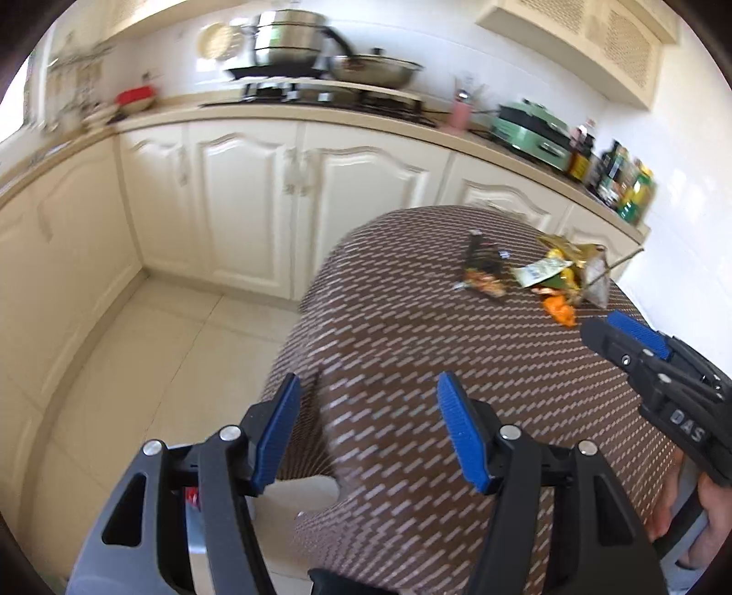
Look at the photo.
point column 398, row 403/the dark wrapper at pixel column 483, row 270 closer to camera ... point column 398, row 403
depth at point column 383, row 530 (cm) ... 11.8
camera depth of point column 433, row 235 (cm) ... 34.2
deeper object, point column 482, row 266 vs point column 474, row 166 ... point column 474, row 166
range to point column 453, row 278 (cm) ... 28.0
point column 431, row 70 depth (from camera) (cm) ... 86.0
